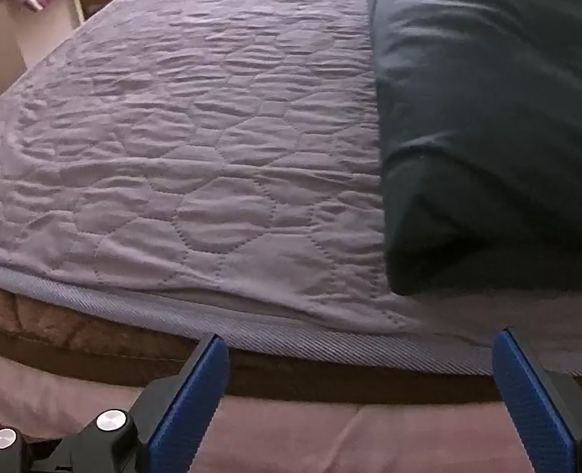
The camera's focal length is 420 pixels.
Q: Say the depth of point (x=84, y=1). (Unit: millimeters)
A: Around 1652 mm.
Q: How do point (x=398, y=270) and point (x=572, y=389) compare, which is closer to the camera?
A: Point (x=572, y=389).
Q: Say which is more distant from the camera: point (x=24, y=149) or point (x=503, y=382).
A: Point (x=24, y=149).
